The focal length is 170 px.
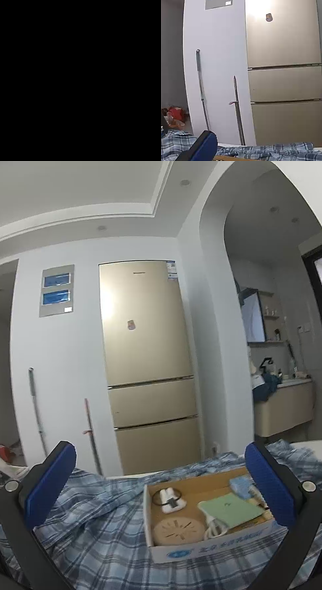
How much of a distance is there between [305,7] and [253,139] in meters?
1.420

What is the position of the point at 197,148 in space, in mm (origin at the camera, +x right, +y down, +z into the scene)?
(-26, 37, 90)

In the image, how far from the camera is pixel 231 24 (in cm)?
173.9

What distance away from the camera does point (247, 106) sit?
177.9 centimetres

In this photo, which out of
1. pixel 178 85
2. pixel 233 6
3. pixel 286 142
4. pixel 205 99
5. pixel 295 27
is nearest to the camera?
pixel 295 27

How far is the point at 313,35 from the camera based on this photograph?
41.58 inches

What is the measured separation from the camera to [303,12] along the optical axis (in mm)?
1058

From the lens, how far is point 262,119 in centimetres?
122.6

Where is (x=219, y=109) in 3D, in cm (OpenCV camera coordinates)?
(-25.0, 32.2, 188.7)

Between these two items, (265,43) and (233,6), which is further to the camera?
(233,6)

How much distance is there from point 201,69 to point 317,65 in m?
1.275

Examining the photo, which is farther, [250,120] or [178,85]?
[178,85]

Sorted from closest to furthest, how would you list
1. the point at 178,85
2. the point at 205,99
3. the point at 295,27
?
the point at 295,27, the point at 205,99, the point at 178,85

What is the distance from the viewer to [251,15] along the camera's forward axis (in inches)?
45.94

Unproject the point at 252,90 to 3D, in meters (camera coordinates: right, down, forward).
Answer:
(0.080, 0.072, 1.228)

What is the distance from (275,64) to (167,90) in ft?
8.948

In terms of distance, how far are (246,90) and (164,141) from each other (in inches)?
50.45

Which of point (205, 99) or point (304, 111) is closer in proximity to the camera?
point (304, 111)

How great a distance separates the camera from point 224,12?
1.748 meters

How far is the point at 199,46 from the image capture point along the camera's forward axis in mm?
1876

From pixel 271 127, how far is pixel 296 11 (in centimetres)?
85.8

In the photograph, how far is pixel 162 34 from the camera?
308.6 centimetres

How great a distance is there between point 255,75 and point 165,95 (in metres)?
2.584
